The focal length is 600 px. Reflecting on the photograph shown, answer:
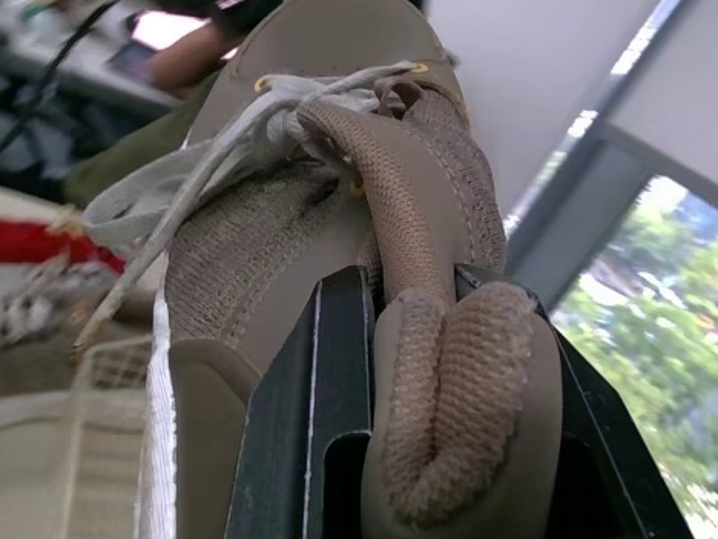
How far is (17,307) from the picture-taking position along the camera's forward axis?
0.416 metres

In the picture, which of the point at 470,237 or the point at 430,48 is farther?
the point at 430,48

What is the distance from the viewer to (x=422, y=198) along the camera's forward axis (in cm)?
9.6

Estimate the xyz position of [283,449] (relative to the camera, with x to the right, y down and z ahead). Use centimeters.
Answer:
(-0.8, 1.8, 6.0)

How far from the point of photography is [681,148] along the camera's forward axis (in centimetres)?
95.0

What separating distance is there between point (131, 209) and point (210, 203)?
22 millimetres

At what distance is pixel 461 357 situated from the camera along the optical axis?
0.063 metres

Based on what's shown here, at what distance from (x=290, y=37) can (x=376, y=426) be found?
14.6cm

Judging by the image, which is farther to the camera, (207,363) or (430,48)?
(430,48)

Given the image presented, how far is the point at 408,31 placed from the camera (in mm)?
174

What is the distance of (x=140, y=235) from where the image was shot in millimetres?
140

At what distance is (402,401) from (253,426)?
0.016 meters

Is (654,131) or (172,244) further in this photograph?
(654,131)

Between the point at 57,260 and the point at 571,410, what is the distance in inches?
21.29

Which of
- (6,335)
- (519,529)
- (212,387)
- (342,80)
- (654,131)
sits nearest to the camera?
(519,529)

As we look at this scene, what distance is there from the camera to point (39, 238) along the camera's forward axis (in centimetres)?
52.8

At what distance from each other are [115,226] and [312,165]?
4.9 cm

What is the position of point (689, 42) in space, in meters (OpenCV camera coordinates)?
(0.543, -0.373, 0.969)

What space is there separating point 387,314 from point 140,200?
9.3cm

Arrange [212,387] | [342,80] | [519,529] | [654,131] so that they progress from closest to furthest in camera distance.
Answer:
[519,529] < [212,387] < [342,80] < [654,131]

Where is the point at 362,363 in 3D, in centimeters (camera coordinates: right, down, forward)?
(0.0, 1.0, 6.8)

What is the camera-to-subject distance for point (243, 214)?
0.133m

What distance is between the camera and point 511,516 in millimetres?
58
